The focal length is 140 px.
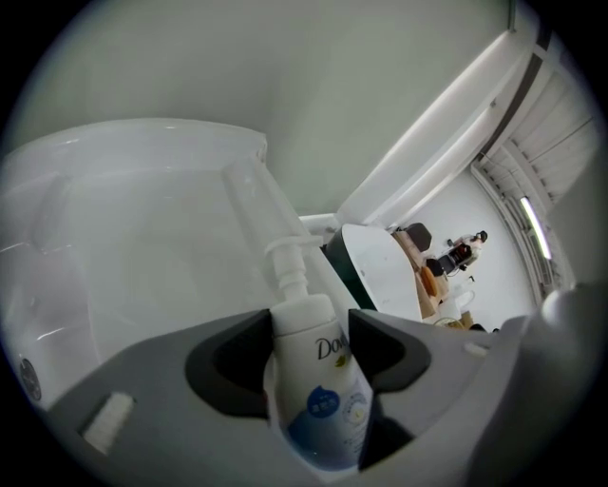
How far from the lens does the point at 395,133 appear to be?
1.803 ft

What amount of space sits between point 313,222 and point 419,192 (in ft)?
4.800

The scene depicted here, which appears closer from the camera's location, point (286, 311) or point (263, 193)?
point (286, 311)

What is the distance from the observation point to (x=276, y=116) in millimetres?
280

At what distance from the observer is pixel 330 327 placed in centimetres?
7.6

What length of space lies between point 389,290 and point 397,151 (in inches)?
42.59

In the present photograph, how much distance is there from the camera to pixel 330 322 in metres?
0.077

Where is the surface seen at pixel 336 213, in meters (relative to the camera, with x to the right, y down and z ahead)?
(0.228, -0.203, 1.031)

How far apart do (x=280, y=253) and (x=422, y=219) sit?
4.142 m

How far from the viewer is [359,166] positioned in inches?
26.24

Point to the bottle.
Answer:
(324,380)

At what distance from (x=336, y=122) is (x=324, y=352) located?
1.785 ft

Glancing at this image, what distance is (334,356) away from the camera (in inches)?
2.82

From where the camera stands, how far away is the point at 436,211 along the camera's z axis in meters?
2.720

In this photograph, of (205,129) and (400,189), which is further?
(400,189)

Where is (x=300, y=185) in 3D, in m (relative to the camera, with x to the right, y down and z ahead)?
(-0.022, -0.227, 0.555)

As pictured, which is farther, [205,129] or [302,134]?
[302,134]

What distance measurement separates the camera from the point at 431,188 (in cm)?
130.5
